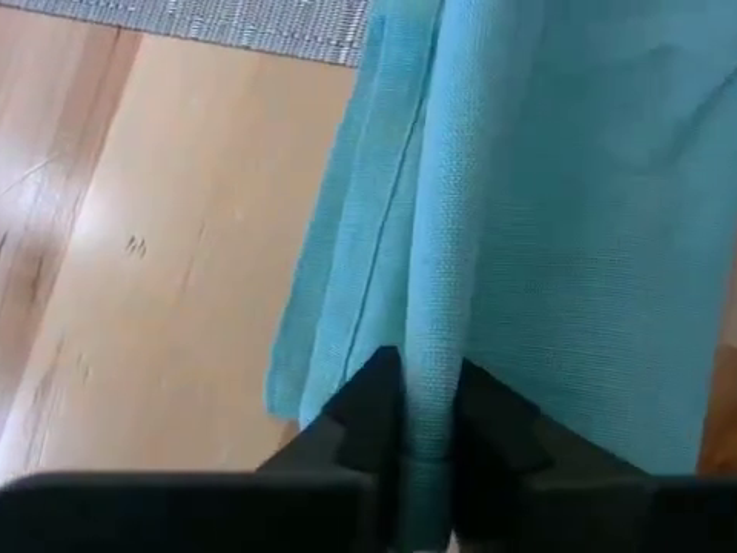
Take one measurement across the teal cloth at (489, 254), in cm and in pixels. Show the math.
Real span ~ 11.2 cm
Edge pixels: (313, 221), (721, 299)
Apparent span = sqrt((721 - 313)**2 + (299 - 221)**2) = 415 px
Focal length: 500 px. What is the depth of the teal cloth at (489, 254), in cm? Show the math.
Distance = focal length * real span / apparent span = 500 * 11.2 / 415 = 13.5 cm
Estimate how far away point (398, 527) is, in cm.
8.1
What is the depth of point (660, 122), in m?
0.13
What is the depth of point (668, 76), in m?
0.13
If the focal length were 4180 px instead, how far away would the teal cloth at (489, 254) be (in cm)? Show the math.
Distance = focal length * real span / apparent span = 4180 * 11.2 / 415 = 112.8 cm
